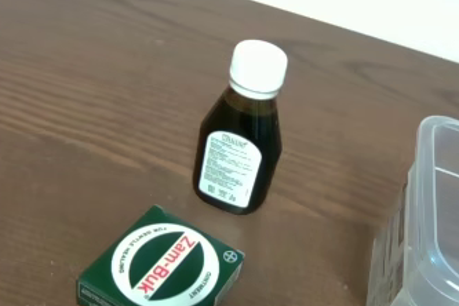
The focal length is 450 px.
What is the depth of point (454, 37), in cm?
56.7
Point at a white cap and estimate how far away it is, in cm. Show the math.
Position in the image: (258, 68)
Edges: (232, 63), (284, 76)
Apparent size = sqrt((284 - 232)^2 + (76 - 63)^2) = 54 px
Actual size: about 2.9 cm
Distance from the camera = focal length * actual size / apparent size = 450 * 2.9 / 54 = 24.2 cm
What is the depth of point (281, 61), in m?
0.248
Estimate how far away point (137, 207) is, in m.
0.294
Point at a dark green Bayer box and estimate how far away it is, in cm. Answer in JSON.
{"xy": [153, 284], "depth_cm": 23.0}
